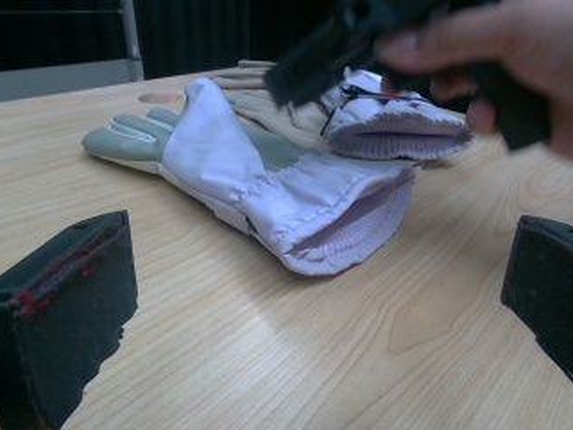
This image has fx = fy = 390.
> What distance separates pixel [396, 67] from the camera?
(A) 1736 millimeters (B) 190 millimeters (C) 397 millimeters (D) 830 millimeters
B
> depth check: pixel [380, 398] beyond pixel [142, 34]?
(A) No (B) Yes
A
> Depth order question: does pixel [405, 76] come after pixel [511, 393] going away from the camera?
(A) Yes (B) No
A
